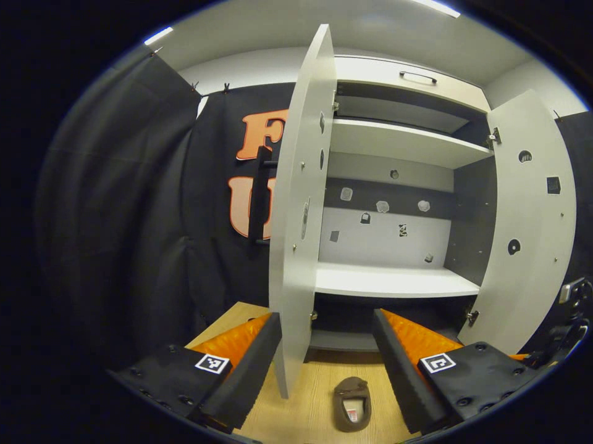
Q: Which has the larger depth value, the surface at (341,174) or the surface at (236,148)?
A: the surface at (236,148)
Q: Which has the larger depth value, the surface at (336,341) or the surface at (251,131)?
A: the surface at (251,131)
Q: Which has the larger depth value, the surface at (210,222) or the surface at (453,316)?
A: the surface at (210,222)
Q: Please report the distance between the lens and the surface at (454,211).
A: approximately 519 millimetres
